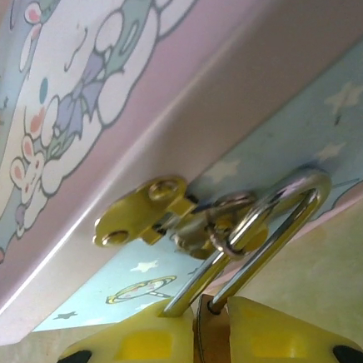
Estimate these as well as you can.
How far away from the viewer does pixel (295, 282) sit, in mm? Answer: Around 101 millimeters.
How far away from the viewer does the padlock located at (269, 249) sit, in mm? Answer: Around 77 millimeters.
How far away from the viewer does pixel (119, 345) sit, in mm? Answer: Around 69 millimeters.
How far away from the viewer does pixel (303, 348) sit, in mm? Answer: Around 65 millimeters.
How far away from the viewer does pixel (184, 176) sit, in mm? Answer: Around 61 millimeters.
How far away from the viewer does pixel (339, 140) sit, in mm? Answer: Around 64 millimeters.
